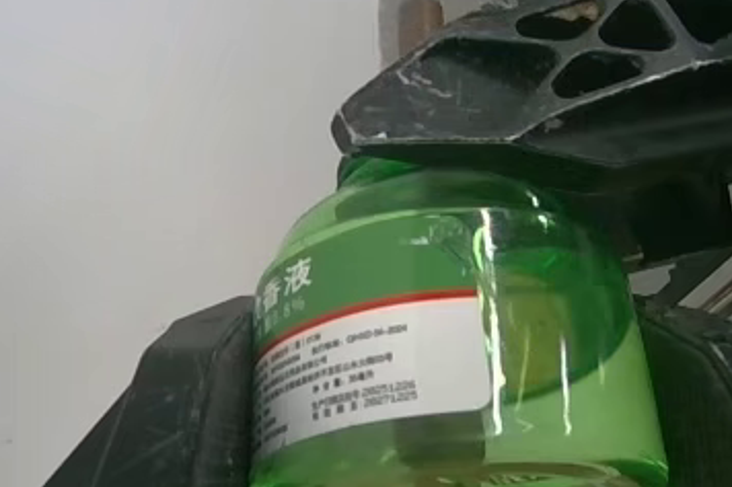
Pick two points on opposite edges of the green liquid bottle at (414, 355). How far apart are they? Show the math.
Physical size ~ 3.9 cm
Edges: (255, 355), (644, 355)
Size in pixels = 644 - 255 = 389 px
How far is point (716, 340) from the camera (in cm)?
7.7
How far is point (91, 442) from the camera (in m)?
0.068
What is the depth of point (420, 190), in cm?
8.4
